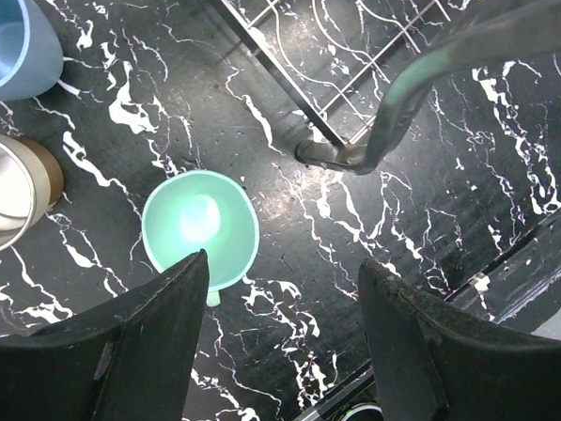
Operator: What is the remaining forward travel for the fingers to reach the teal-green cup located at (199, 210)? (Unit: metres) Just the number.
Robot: 0.135
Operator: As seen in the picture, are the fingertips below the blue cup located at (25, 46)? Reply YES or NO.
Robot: YES
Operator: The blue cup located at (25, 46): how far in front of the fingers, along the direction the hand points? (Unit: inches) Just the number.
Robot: 4.2
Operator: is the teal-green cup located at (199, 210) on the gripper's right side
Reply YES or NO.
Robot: NO
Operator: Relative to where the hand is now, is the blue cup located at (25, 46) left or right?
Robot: left
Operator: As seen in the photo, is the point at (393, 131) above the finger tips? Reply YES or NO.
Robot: YES
